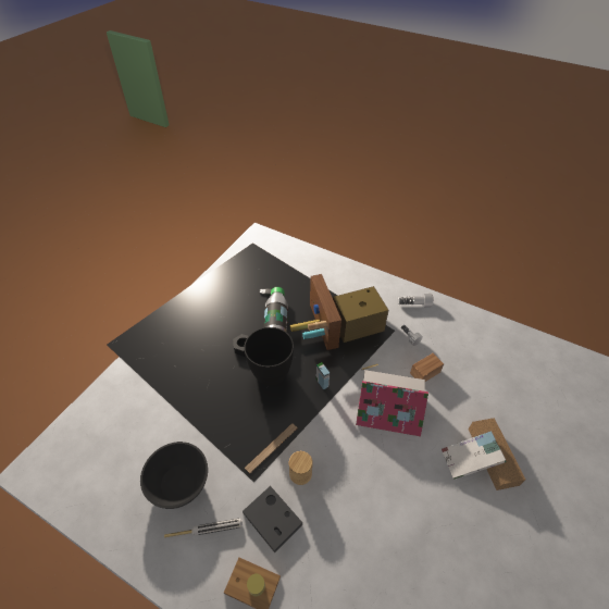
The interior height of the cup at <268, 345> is 8.6 cm.
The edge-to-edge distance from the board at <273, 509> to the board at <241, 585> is 2.6 cm.
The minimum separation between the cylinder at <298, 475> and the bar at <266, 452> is 4.3 cm.
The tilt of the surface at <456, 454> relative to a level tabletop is 25°.
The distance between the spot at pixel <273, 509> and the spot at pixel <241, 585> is 11.3 cm.
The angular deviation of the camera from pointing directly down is 41°.
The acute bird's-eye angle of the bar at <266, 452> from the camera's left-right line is 46°.
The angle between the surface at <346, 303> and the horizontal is 0°.
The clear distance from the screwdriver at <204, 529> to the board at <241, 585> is 4.2 cm.
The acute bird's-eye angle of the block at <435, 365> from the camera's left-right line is 33°.
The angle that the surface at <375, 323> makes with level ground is 90°.
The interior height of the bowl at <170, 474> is 4.0 cm.
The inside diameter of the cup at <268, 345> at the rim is 8.8 cm.
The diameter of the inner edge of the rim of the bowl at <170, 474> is 10.1 cm.
